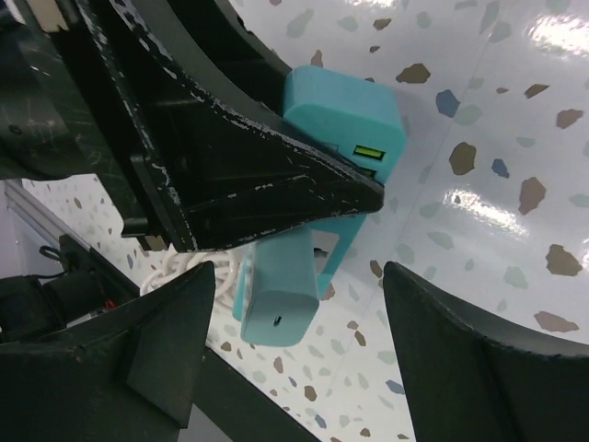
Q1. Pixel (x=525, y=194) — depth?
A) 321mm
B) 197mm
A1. B

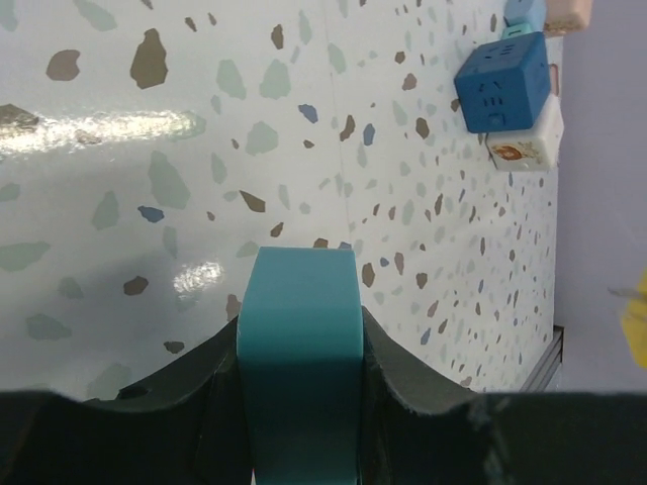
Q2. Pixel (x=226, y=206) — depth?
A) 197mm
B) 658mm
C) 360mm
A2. A

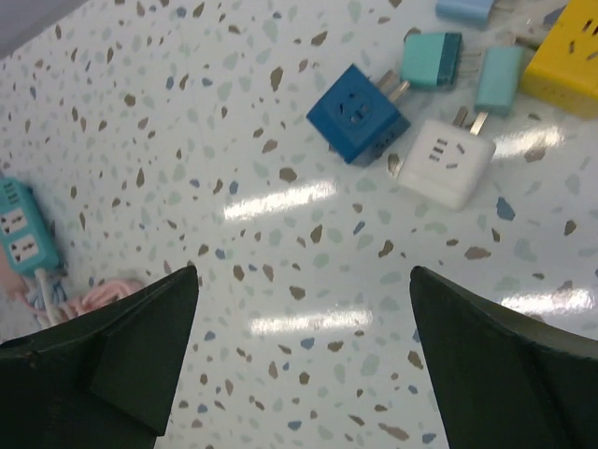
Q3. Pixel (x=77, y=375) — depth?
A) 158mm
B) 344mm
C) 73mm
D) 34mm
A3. C

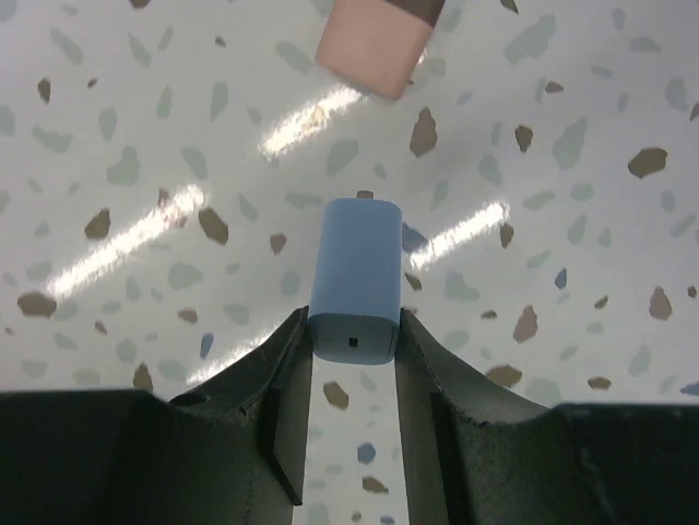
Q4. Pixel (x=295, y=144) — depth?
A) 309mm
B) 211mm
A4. B

